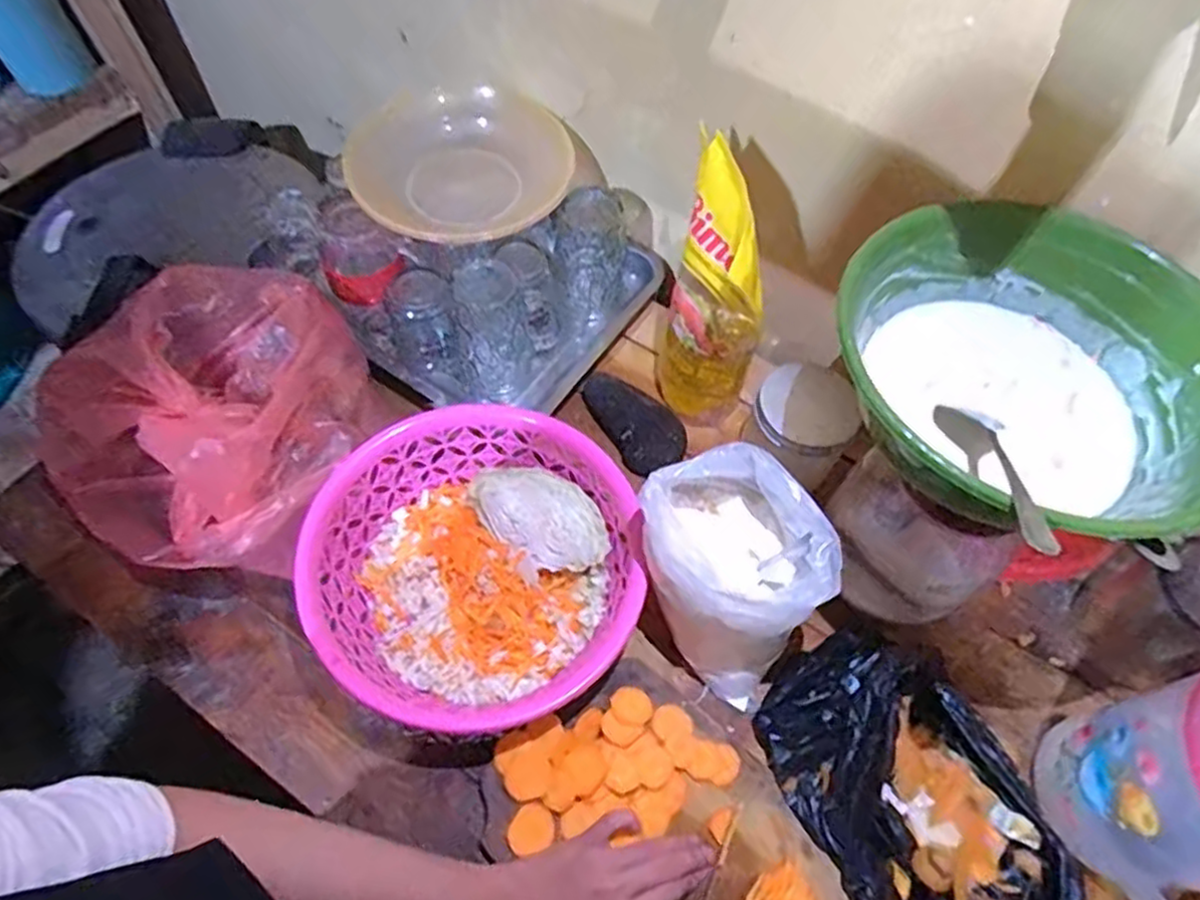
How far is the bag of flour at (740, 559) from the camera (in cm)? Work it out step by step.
Edges: (649, 475), (791, 636)
Actual size ≈ 16.3 cm
Apparent size = √((791 - 649)² + (636 - 475)²) = 215 px
Focal length ≈ 720 px
Distance from the camera = focal length · actual size / apparent size = 720 · 16.3 / 215 = 54.6 cm
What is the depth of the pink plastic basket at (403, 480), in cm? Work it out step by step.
Edges: (292, 570), (646, 570)
Actual size ≈ 29.1 cm
Apparent size = 646 - 292 = 354 px
Distance from the camera = focal length · actual size / apparent size = 720 · 29.1 / 354 = 59.2 cm
